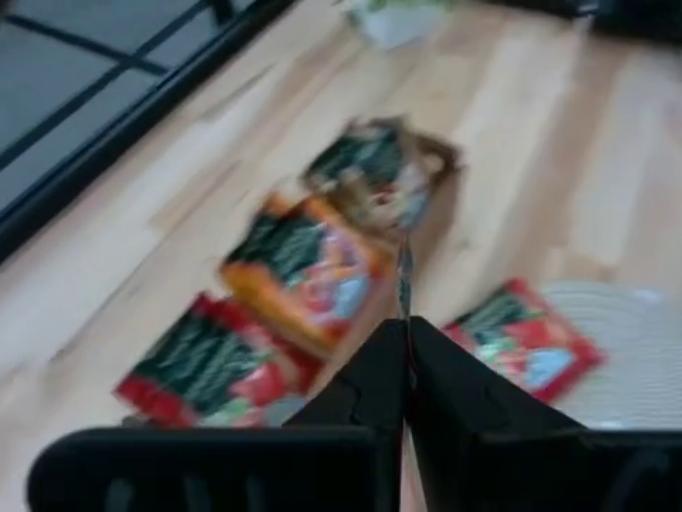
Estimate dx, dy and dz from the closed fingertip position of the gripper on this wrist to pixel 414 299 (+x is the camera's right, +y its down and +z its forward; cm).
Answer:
(3.4, 0.9, 19.9)

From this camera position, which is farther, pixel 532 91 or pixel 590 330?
pixel 532 91

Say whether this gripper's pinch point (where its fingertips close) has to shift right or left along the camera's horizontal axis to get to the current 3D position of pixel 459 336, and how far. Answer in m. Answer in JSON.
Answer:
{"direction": "right", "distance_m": 0.057}

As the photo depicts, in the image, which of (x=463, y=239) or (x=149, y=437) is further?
(x=463, y=239)

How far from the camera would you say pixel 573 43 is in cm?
45.3

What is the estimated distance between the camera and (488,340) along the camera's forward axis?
0.27 meters

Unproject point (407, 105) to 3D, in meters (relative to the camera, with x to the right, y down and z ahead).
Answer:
(0.061, -0.137, 0.419)

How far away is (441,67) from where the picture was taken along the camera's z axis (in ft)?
1.47

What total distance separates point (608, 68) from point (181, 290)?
0.43 meters

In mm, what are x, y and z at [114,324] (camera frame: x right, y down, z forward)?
(-153, 47, 318)

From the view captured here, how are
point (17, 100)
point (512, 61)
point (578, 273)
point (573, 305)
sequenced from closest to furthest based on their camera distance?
point (573, 305) → point (578, 273) → point (512, 61) → point (17, 100)

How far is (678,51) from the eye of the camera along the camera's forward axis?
431 mm

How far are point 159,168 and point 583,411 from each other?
0.36m

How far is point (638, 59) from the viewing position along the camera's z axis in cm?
43.1

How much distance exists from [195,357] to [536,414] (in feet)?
0.66

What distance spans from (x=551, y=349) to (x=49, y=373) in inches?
12.41

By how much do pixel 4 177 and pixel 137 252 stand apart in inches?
65.16

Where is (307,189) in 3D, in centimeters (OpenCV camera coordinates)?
(-2.0, -4.1, 28.7)

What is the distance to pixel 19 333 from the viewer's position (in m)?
0.32

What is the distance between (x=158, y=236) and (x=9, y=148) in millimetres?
1773

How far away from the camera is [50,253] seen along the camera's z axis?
1.169 feet

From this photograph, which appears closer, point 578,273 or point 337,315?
point 337,315

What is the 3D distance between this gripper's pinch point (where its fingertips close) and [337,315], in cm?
15.6

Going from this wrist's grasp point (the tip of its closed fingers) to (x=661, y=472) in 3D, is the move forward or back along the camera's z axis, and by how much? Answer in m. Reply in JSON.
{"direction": "back", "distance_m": 0.075}

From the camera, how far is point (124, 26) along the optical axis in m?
2.15

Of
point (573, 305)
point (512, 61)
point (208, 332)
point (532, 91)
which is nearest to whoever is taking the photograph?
point (208, 332)

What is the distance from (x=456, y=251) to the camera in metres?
0.33
